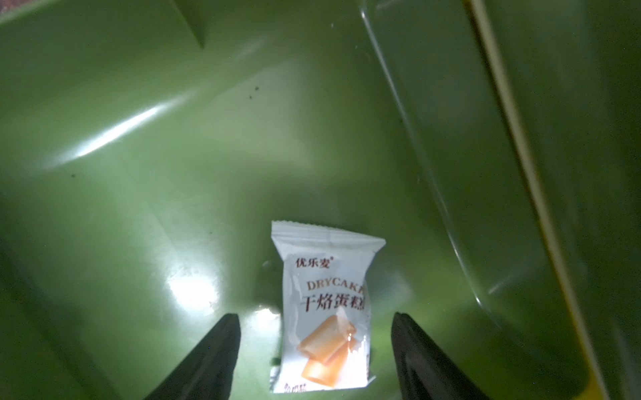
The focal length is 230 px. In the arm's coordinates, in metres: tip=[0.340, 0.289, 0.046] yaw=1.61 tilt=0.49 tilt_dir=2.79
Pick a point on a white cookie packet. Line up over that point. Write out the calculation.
White cookie packet: at (326, 304)
Going straight down, the gripper lands at: (314, 319)
Offset right in the image: about 0.005 m
Offset up in the image: about 0.006 m
Image right, in the arm's axes = (cos(yaw), sin(yaw)) = (cos(1.61), sin(1.61)) = (-0.039, 0.999)
Image up, in the arm's axes = (-sin(yaw), cos(yaw)) = (-0.999, -0.039)
Move = offset right * image right + offset up * image up = 0.005 * (-0.039, 0.999) + 0.006 * (-0.999, -0.039) = (-0.006, 0.005) m
Goal = tip + move = (0.340, 0.289) + (-0.006, 0.005) = (0.334, 0.294) m
Distance to move = sqrt((-0.006)^2 + 0.005^2) = 0.008 m
Lined up before the move (within 0.02 m)? 0.008 < 0.02, so yes
